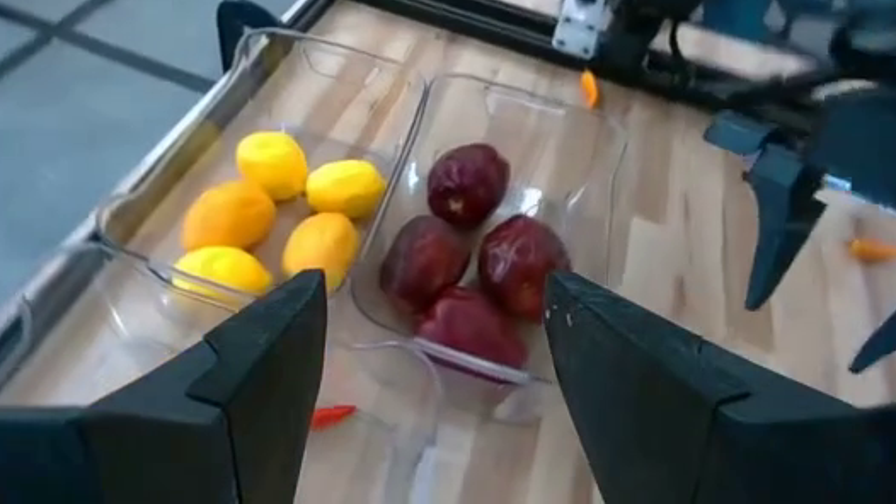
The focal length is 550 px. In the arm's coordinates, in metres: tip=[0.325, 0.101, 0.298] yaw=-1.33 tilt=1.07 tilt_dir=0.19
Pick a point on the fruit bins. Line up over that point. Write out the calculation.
Fruit bins: at (406, 147)
Going straight down, the gripper lands: below the image
Offset right in the image ≈ 0.023 m
Offset up in the image ≈ 0.305 m
Image right, in the arm's axes = (cos(yaw), sin(yaw)) = (cos(-1.33), sin(-1.33)) = (0.238, -0.971)
Image up, in the arm's axes = (-sin(yaw), cos(yaw)) = (0.971, 0.238)
Move = offset right * image right + offset up * image up = 0.023 * (0.238, -0.971) + 0.305 * (0.971, 0.238) = (0.302, 0.050) m
Target = tip + move = (0.325, 0.101) + (0.302, 0.050) = (0.627, 0.151) m
Length of the move = sqrt(0.302^2 + 0.050^2) = 0.306 m
Lined up before moving (within 0.02 m)? 0.306 >= 0.02, so no
